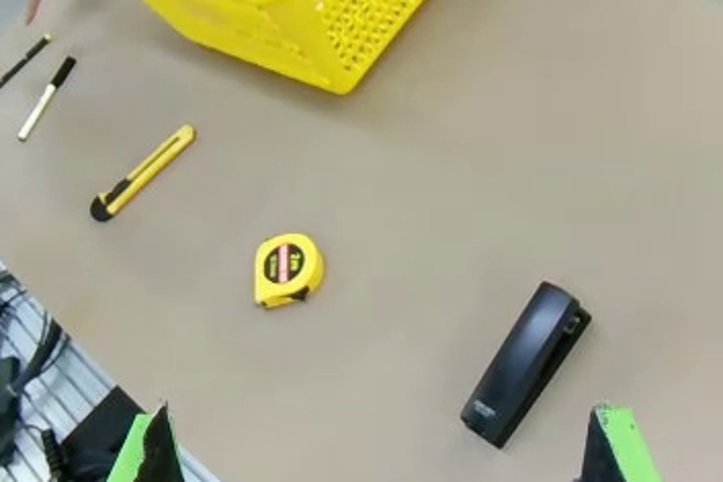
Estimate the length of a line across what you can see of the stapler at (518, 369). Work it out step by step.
Actual size ~ 11.5 cm
Opposite edges: (475, 434), (570, 295)
Size in pixels = sqrt((570 - 475)**2 + (434 - 295)**2) = 168 px
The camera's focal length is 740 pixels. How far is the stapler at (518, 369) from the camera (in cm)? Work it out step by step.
Distance = focal length * actual size / size in pixels = 740 * 11.5 / 168 = 50.7 cm
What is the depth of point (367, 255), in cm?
63.1
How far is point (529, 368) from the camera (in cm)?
48.7
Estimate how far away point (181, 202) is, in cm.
74.5
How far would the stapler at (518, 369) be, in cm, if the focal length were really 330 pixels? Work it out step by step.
Distance = focal length * actual size / size in pixels = 330 * 11.5 / 168 = 22.6 cm
